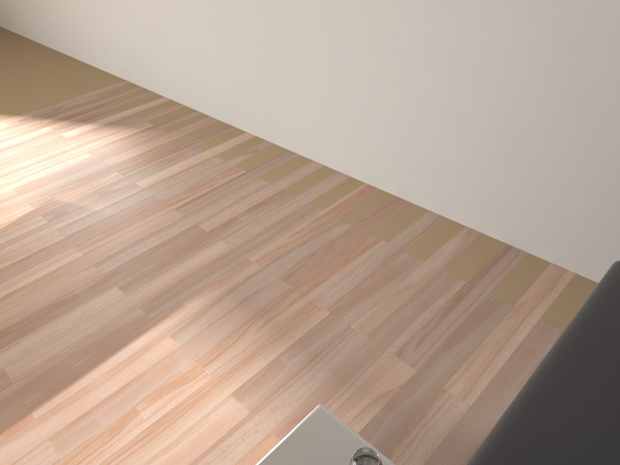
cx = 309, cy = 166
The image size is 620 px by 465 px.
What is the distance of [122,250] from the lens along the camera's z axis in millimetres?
2108

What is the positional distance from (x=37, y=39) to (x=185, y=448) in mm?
4501

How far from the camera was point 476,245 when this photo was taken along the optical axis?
2.01m

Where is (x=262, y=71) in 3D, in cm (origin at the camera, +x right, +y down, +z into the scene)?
(-24, -47, 266)

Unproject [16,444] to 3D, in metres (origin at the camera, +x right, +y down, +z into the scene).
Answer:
(-0.78, 0.74, 1.41)

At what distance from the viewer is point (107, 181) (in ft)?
8.49

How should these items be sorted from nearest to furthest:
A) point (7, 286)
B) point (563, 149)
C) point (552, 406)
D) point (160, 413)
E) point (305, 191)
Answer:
point (552, 406) → point (160, 413) → point (563, 149) → point (7, 286) → point (305, 191)

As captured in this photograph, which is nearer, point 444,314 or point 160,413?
point 160,413

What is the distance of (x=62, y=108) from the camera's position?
11.3 ft

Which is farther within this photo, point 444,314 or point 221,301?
point 221,301

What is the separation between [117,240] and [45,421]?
2.65 ft

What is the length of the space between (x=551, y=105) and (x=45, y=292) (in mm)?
1846

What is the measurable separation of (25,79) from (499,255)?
3.63m

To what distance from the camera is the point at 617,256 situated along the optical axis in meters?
1.71

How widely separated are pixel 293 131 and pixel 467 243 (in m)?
1.05

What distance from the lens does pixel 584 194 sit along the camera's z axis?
1.71 m

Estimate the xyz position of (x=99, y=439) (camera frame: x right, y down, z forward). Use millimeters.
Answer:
(-557, 722, 1410)

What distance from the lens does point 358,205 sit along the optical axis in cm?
229

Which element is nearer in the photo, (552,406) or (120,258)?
(552,406)

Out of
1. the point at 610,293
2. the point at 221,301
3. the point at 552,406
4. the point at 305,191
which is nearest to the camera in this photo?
the point at 552,406

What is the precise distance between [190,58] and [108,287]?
1584mm

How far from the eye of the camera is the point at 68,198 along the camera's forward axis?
2.48m

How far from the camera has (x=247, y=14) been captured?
256 centimetres
